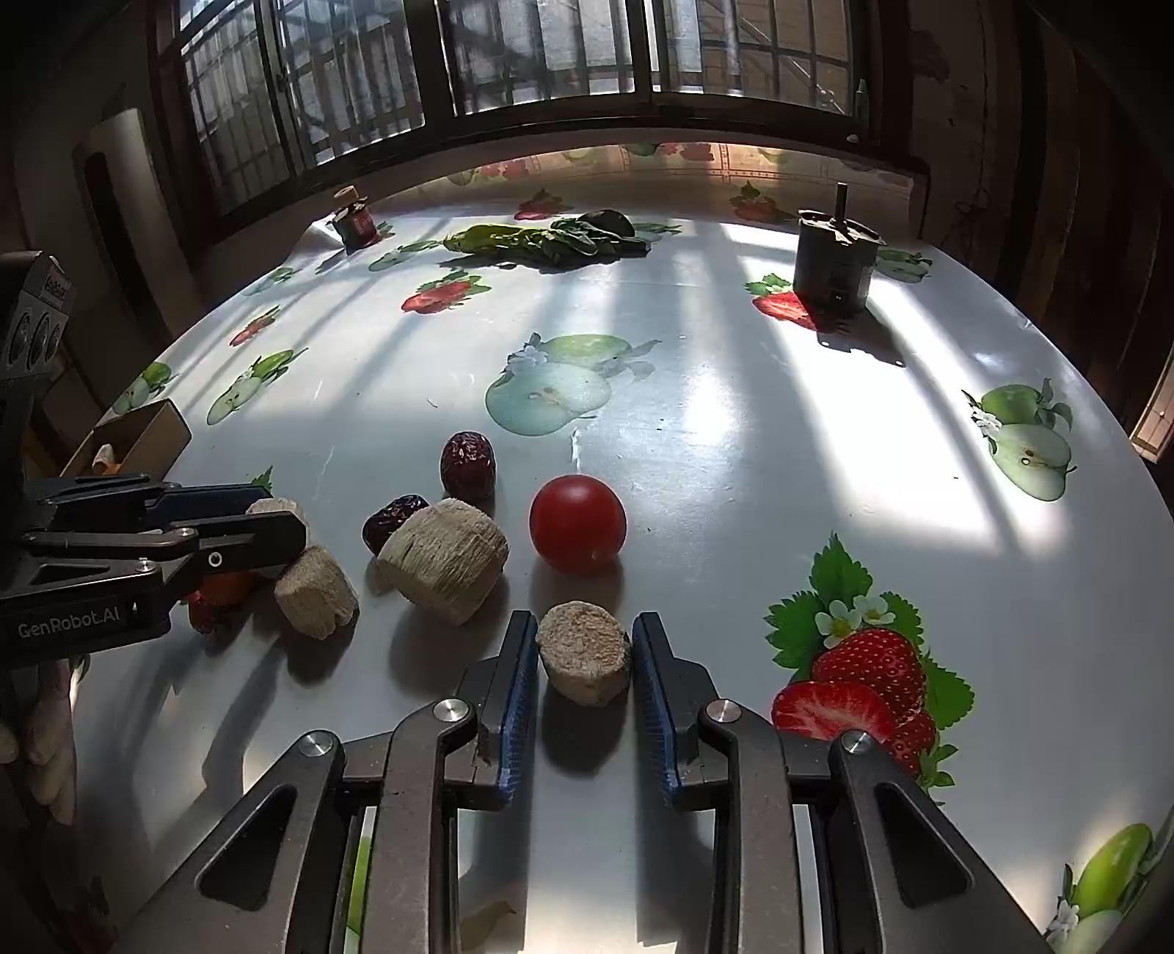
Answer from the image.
Quick check: width of the small pale crumbly chunk located at [584, 663] in m? Tell me briefly. Just about 0.021 metres.
distance from camera to the small pale crumbly chunk located at [584, 663] in m? Tell me briefly. Maybe 0.103 metres.
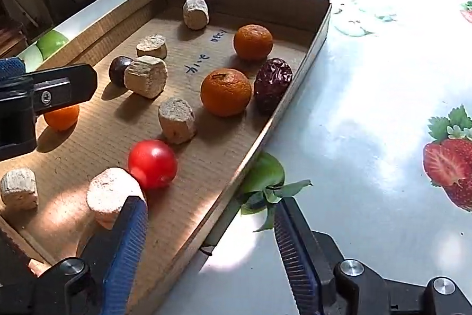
Quick check: width of the red tomato located at [153, 163] in m? Tell me briefly. Just about 0.030 metres.
distance from camera to the red tomato located at [153, 163] in m? Tell me briefly. Maybe 0.184 metres.
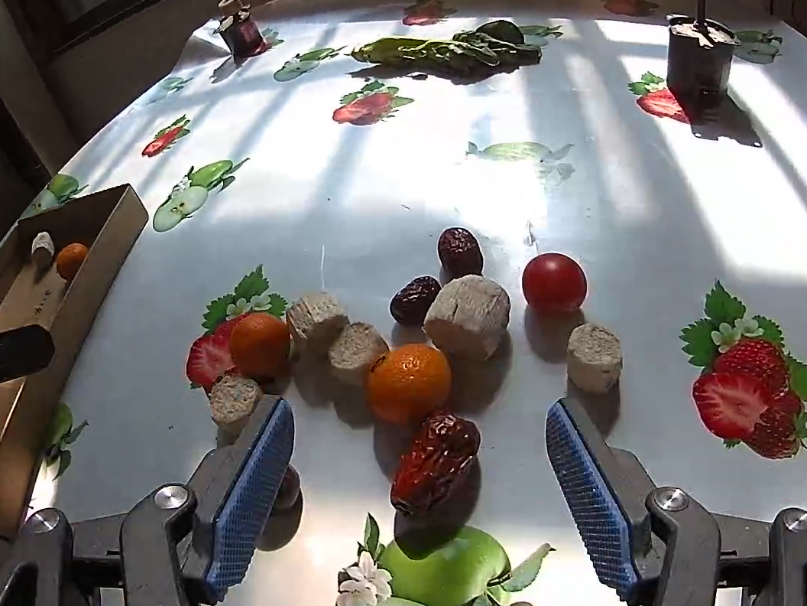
distance from camera to the dark metal cup located at [699, 59] in m? Tell me briefly. Maybe 0.294 metres.
